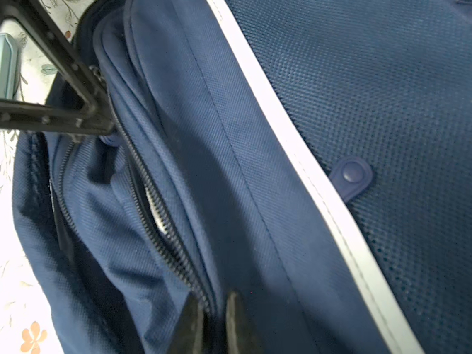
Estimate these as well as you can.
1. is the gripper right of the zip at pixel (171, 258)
yes
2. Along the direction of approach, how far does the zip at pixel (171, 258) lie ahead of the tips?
0.7 centimetres
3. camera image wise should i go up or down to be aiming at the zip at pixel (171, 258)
up
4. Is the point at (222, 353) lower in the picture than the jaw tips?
yes
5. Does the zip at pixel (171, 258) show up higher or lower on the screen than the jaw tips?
higher
